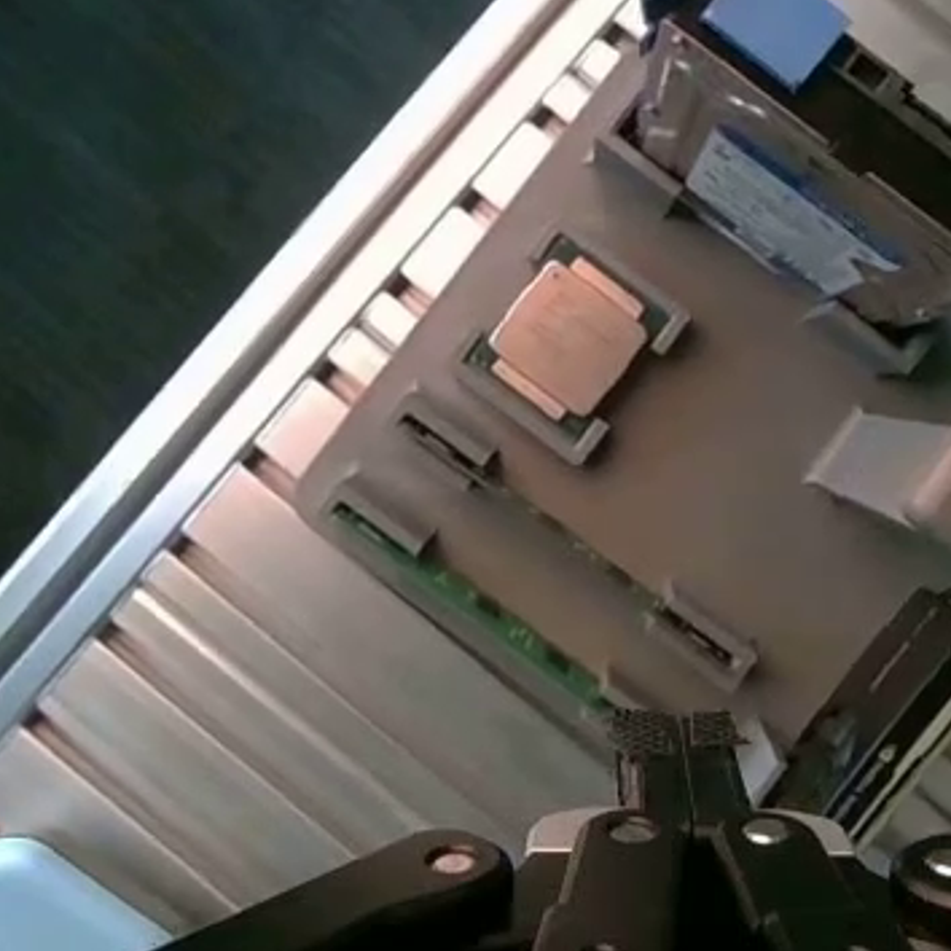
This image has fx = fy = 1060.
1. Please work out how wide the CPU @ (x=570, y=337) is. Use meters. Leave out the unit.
0.043
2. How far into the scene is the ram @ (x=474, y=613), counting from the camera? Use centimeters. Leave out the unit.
34.4
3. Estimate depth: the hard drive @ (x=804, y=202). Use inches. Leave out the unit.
10.7
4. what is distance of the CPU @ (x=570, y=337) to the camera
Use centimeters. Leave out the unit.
35.8
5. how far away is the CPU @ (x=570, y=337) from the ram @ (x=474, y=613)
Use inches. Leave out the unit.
3.8
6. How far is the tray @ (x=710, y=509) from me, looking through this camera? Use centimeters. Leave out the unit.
37.1
